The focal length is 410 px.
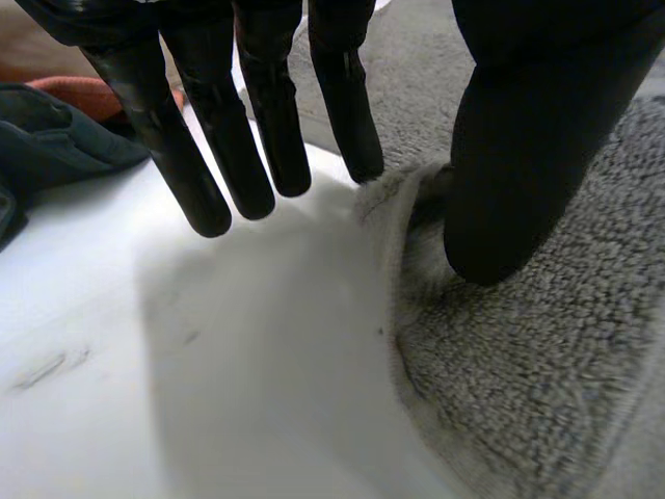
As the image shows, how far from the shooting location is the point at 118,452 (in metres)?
0.111

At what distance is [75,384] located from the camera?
129mm

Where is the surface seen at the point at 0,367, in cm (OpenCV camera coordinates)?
(-11.3, 3.9, 13.8)

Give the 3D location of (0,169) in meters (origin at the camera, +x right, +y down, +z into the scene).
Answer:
(-0.184, -0.046, 0.223)

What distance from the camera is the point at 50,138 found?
0.655ft

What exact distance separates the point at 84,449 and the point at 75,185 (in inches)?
7.35

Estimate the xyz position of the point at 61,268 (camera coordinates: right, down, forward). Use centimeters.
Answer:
(-12.3, 0.7, 18.3)

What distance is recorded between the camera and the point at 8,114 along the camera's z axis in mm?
204

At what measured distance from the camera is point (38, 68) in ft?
0.874

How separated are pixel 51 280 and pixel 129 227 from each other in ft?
0.136

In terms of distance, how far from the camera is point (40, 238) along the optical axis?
0.688 ft

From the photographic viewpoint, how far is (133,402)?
121 mm

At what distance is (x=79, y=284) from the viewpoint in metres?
0.170

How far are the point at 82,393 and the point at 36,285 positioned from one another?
0.255 ft

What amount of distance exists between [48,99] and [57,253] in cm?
7.6

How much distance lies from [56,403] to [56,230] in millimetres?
122

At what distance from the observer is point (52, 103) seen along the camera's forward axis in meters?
0.199

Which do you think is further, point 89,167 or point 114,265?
point 89,167
